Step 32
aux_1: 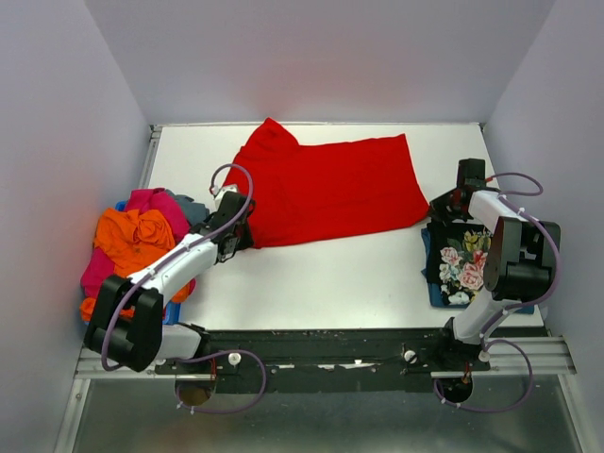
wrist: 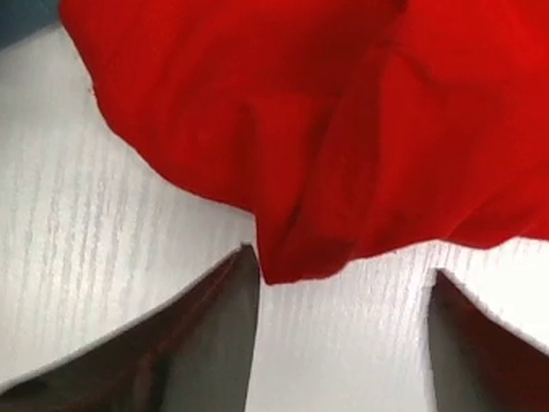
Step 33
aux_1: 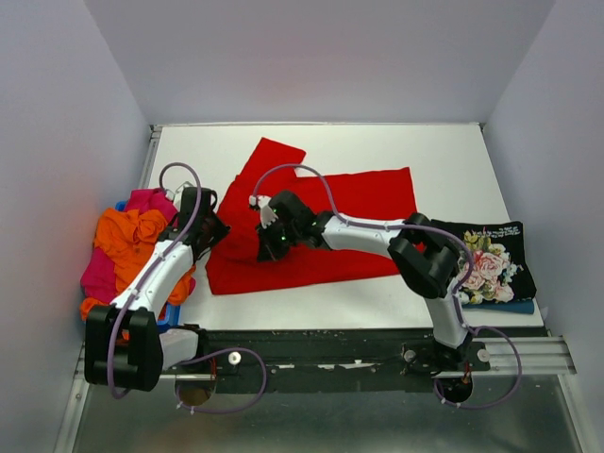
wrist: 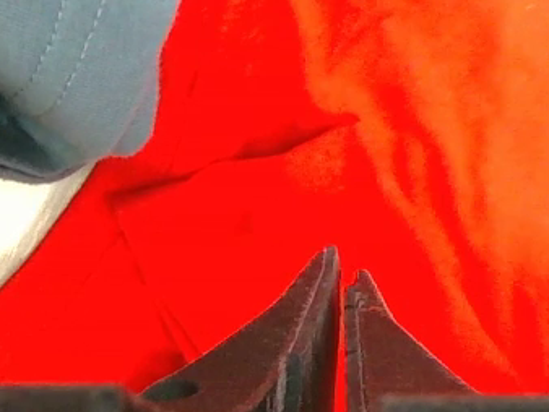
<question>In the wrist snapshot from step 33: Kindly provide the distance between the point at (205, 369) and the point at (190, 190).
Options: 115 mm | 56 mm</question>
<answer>115 mm</answer>
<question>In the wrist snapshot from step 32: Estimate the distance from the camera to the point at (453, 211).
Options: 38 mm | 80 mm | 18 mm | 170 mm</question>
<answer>170 mm</answer>
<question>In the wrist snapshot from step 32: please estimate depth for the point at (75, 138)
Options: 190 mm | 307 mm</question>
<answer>190 mm</answer>
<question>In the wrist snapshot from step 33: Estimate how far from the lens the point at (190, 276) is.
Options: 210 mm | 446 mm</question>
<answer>210 mm</answer>
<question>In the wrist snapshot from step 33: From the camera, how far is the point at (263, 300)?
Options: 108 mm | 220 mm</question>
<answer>220 mm</answer>
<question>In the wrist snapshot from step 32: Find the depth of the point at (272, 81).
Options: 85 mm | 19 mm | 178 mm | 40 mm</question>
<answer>178 mm</answer>
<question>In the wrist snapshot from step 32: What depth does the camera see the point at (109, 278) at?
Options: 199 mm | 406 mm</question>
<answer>199 mm</answer>
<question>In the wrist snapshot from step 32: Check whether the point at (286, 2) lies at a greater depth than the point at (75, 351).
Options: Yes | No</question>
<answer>No</answer>
